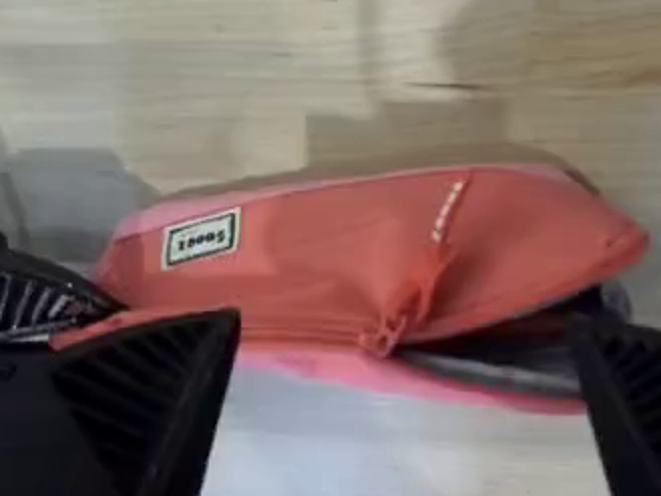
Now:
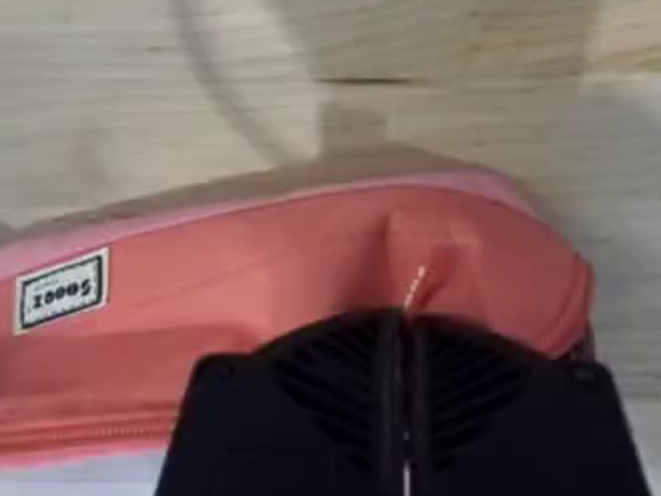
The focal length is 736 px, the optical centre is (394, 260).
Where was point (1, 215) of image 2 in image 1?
[152, 182]
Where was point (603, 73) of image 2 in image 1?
[641, 85]
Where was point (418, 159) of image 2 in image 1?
[484, 152]
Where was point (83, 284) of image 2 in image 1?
[218, 233]
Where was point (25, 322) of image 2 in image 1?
[170, 260]
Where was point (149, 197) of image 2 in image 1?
[266, 174]
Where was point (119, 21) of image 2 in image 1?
[258, 31]
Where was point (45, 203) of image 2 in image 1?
[185, 175]
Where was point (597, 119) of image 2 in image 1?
[636, 125]
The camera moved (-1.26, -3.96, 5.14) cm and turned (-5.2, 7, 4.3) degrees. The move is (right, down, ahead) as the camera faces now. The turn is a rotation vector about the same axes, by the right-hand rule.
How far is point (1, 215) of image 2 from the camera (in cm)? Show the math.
In image 1: (152, 182)
Lens distortion: small
Without the rotation = (152, 182) rotated by (5.2, -7, -4.3) degrees = (35, 131)
Disparity in y = 131 − 215 = -84 px
Pixels from centre = 131 − 260 = -129 px
Depth = (focal length × move down − pixels from centre × move ahead) ÷ disparity = (736 × (-3.96) − (-129) × 5.14) ÷ (-84) = (-2914.56 − (-663.06)) ÷ (-84) = -2251.5 ÷ (-84) = 26.8 cm
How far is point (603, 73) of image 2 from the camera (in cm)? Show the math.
In image 1: (641, 85)
Lens distortion: small
Without the rotation = (641, 85) rotated by (5.2, -7, -4.3) degrees = (534, 5)
Disparity in x = 534 − 603 = -69 px
Pixels from centre = 534 − 394 = 140 px
Depth = (focal length × move right − pixels from centre × move ahead) ÷ disparity = (736 × (-1.26) − 140 × 5.14) ÷ (-69) = (-927.36 − 719.6) ÷ (-69) = -1646.96 ÷ (-69) = 23.9 cm
